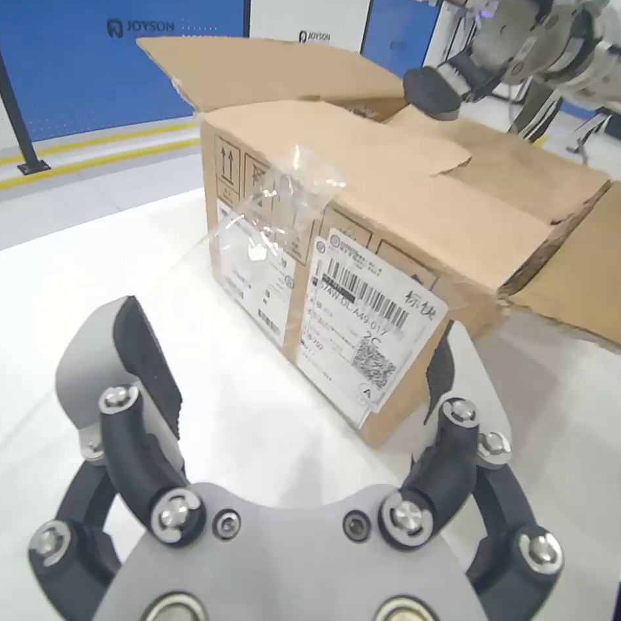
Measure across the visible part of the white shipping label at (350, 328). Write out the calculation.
Physical size ~ 7.8 cm
Opposite edges: (305, 297), (407, 367)
Apparent size = sqrt((407 - 305)**2 + (367 - 297)**2) = 124 px
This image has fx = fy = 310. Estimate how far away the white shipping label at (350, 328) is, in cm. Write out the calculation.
Depth = focal length * physical size / apparent size = 310 * 7.8 / 124 = 19.5 cm
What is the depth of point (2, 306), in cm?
29.0
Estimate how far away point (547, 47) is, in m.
0.23
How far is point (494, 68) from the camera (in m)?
0.24
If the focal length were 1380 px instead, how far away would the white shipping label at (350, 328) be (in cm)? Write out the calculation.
Depth = focal length * physical size / apparent size = 1380 * 7.8 / 124 = 86.8 cm
